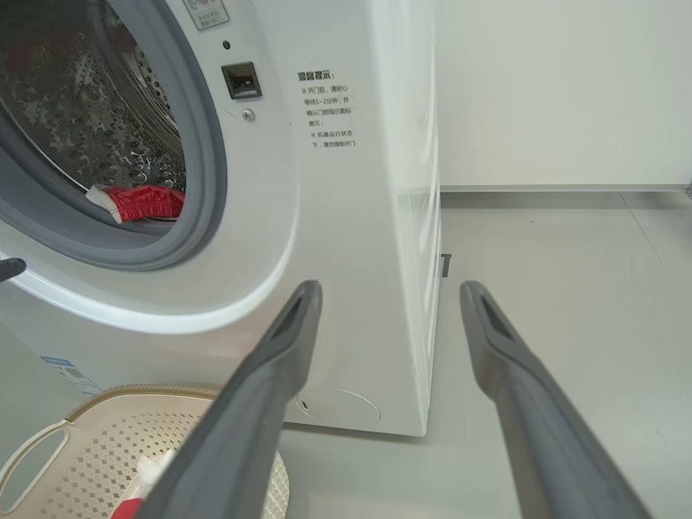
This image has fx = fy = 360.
Input: What's the camera depth reading for the spot at (342,232)? Measure in cm.
Output: Approximately 28.3 centimeters.
Input: Looking at this photo, is the spot at (101,364) or the spot at (295,162) farther from where the picture was taken?
Output: The spot at (101,364).
Input: distance from camera to the spot at (520,245)? Measure in cm.
Output: Approximately 85.0 centimeters.
Input: Looking from the camera, how much further away is the spot at (281,161) than the spot at (502,332)? Measure in cm.
Output: Approximately 19.1 centimeters.
Input: Could you estimate how far the spot at (496,174) is from the camera? Measure in cm.
Output: Approximately 90.6 centimeters.
